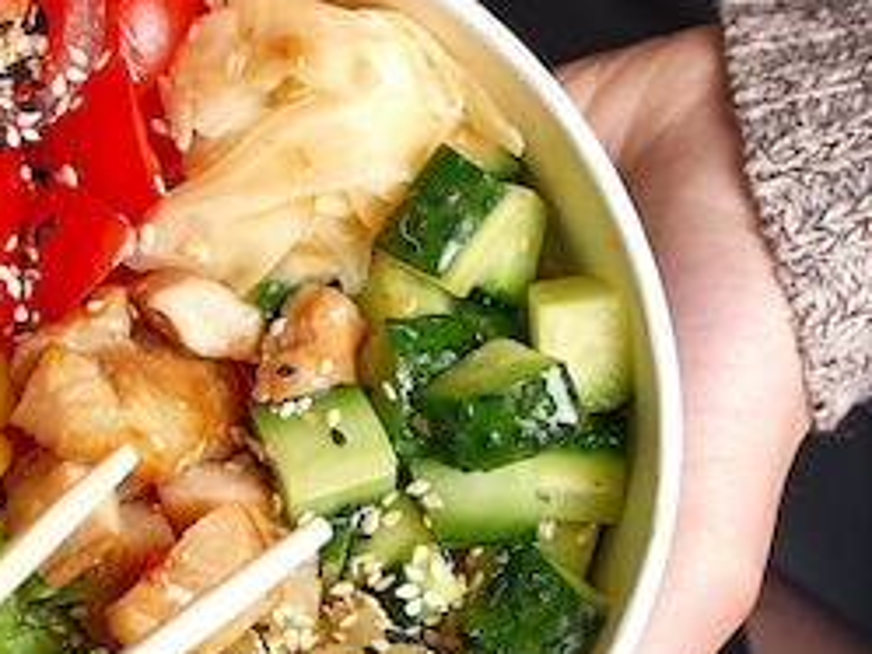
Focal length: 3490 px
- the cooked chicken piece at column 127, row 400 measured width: 2.1 centimetres
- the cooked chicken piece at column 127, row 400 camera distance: 50.9 centimetres
